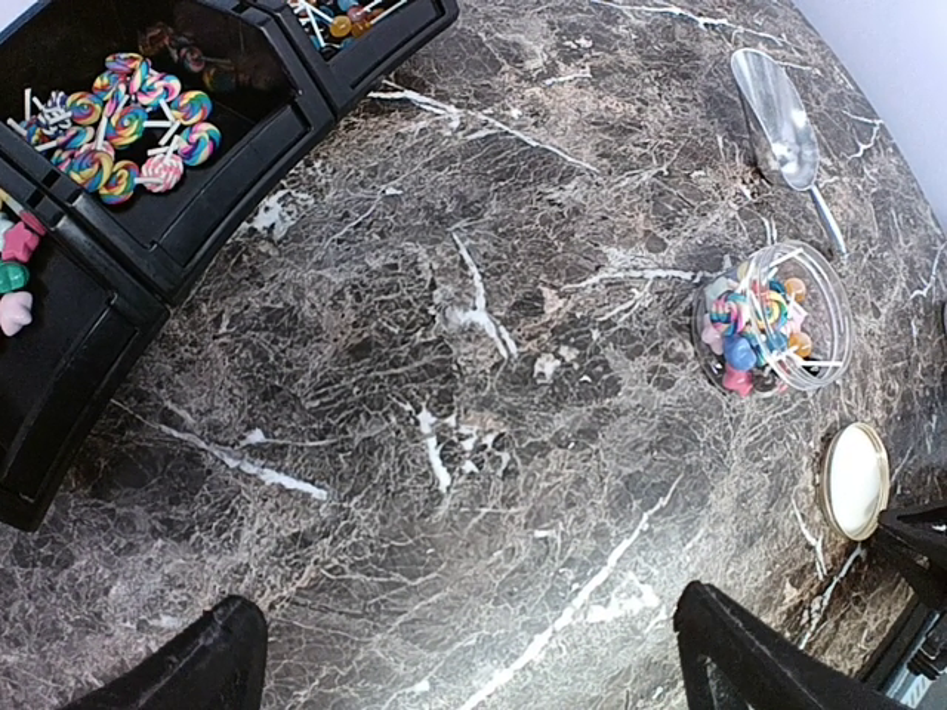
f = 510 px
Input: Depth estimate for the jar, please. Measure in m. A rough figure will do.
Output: about 0.24 m
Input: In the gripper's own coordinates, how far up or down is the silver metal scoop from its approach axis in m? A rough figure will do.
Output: 0.12 m up
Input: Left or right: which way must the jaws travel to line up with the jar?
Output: right
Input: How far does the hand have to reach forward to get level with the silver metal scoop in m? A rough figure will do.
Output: about 0.28 m
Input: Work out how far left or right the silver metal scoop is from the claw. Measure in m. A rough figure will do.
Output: 0.23 m right
